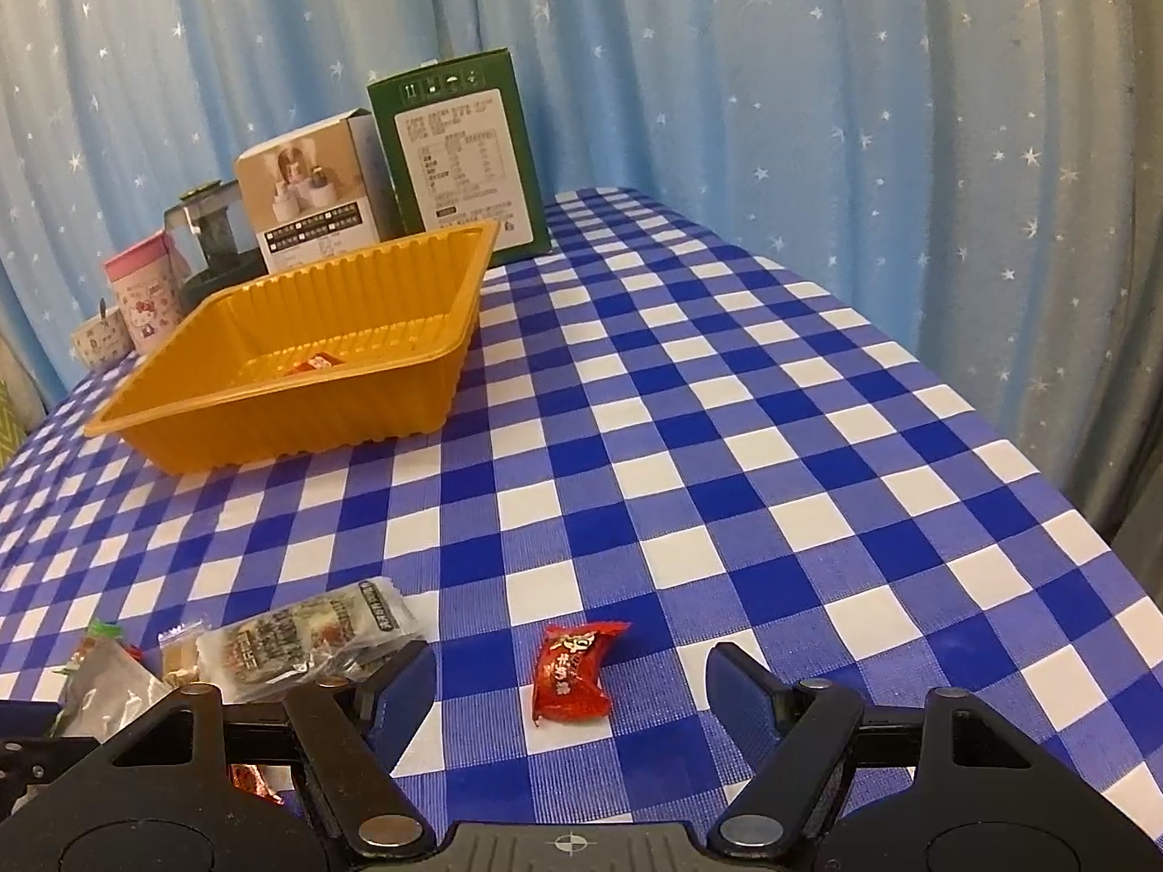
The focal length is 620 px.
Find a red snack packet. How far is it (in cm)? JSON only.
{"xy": [569, 696], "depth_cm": 18.8}
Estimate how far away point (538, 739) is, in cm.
19.0
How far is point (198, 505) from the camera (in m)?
0.335
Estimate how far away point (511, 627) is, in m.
0.229
